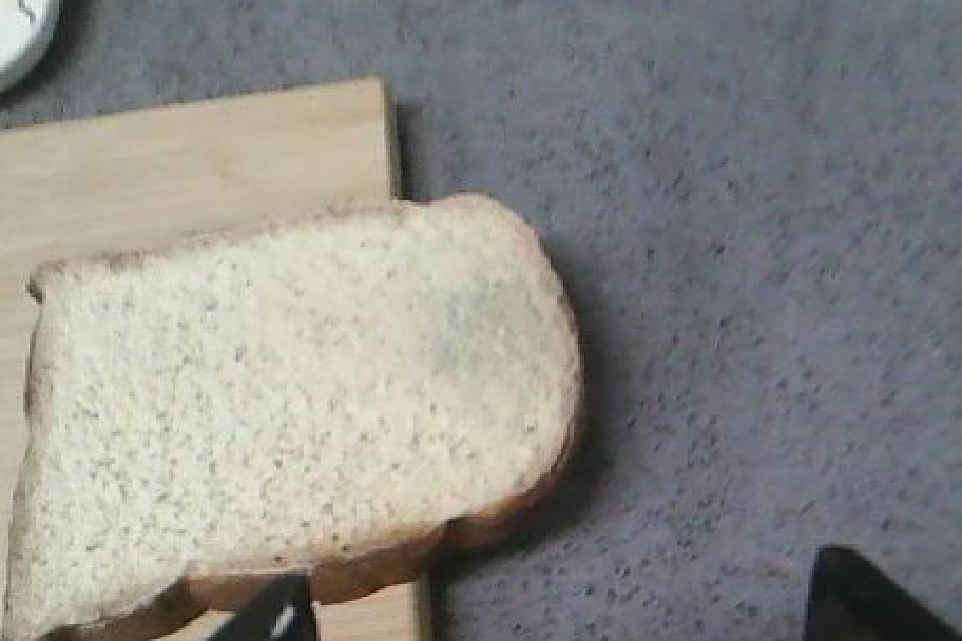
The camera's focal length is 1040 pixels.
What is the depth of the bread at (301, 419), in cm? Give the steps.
Actual size ≈ 13.7 cm
Edges: (20, 475), (581, 365)
Size in the image = √((581 − 20)² + (475 − 365)²) = 572 px
Distance from the camera = focal length × actual size ÷ size in the image = 1040 × 13.7 ÷ 572 = 24.9 cm
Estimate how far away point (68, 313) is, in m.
0.277
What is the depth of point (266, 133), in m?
0.328
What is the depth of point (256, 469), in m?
0.245
